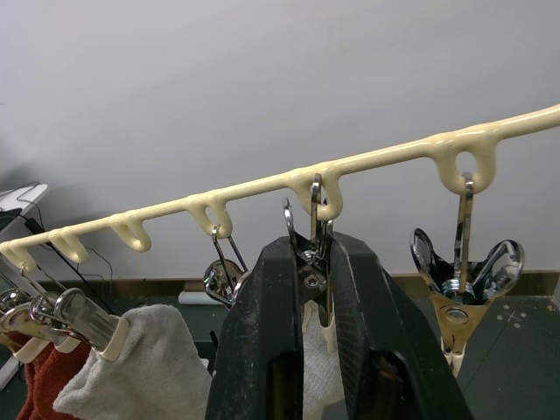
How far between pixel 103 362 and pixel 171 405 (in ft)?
0.16

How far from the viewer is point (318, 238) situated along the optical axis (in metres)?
0.10

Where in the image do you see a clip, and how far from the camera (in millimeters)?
(311, 254), 100 millimeters

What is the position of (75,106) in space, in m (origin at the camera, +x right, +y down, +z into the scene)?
(-0.504, -0.250, 0.834)

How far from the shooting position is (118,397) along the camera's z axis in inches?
6.97

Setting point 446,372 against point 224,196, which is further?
point 224,196

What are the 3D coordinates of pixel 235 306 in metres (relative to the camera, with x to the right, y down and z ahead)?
(-0.009, 0.021, 0.072)

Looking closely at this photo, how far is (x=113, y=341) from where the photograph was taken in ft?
0.55

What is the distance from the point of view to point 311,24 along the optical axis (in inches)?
25.66

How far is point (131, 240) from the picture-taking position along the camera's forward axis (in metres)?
0.14

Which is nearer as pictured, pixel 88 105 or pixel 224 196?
pixel 224 196

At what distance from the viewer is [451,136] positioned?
9.4cm

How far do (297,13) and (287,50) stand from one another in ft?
0.23

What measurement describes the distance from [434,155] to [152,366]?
168 millimetres

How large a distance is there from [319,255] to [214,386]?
0.161 feet

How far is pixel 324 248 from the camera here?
99 mm

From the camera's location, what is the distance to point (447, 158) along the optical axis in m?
0.09
